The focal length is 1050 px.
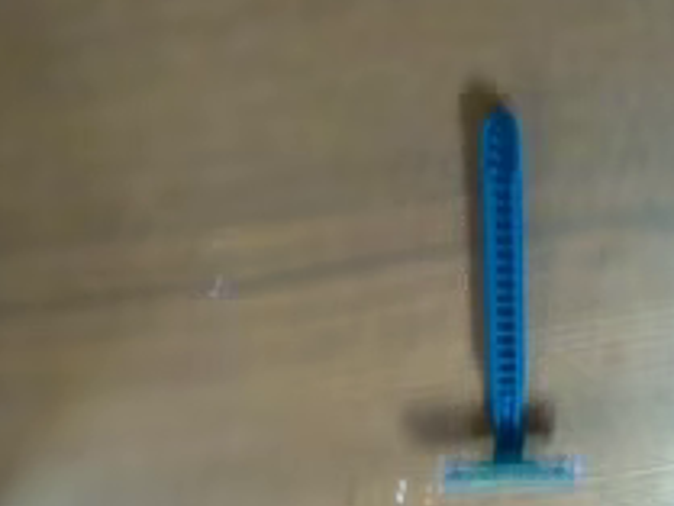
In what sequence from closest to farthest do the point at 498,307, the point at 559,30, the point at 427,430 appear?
1. the point at 559,30
2. the point at 498,307
3. the point at 427,430

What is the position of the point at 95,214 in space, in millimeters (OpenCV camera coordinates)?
(-68, -11, 316)

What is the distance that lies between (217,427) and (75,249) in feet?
0.226

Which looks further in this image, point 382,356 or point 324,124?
point 382,356

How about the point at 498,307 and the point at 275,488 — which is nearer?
the point at 498,307

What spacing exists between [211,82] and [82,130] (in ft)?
0.130

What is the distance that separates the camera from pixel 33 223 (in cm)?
31.8

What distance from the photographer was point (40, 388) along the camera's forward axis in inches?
13.18

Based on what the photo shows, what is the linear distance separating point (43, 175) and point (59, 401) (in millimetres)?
71

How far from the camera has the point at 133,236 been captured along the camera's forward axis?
31.6 cm

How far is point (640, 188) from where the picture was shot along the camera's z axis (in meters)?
0.295

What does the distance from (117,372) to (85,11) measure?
107mm

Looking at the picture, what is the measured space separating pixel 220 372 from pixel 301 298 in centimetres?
3.5

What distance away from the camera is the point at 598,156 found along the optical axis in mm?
294

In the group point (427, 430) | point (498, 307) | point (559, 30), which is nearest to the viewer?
point (559, 30)

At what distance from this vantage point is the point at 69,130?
30.8 centimetres

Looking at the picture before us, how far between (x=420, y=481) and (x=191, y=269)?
9.8 cm

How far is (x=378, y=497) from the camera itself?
33.5 cm

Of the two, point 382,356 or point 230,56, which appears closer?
point 230,56

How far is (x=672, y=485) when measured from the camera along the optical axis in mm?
323

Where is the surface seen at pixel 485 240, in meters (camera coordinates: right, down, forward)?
(0.044, -0.004, 0.303)

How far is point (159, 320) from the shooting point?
32.4 centimetres

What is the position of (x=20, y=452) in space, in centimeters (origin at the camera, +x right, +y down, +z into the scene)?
(-9.7, 6.2, 34.3)
